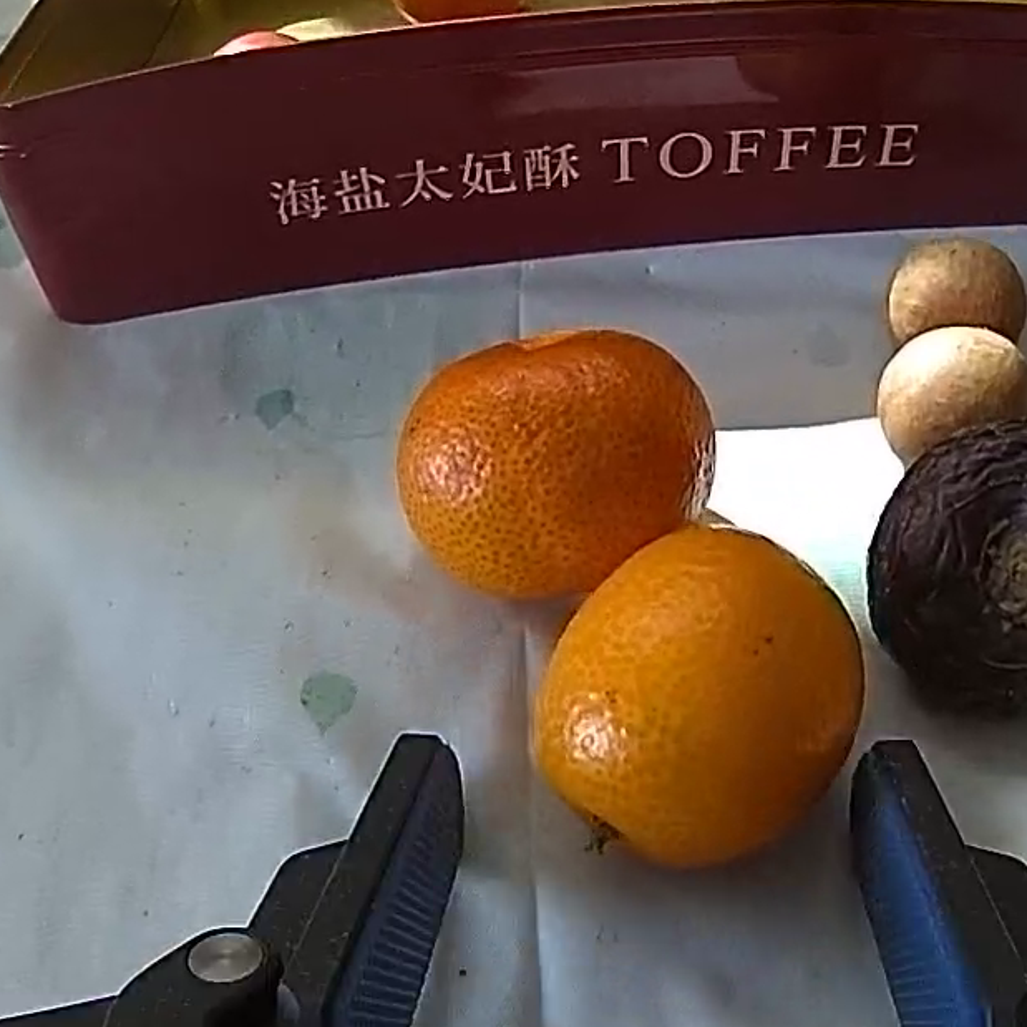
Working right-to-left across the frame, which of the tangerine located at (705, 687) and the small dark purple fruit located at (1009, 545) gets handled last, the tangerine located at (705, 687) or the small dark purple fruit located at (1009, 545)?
The tangerine
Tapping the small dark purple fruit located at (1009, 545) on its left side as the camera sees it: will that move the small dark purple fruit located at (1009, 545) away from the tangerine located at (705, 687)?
Yes
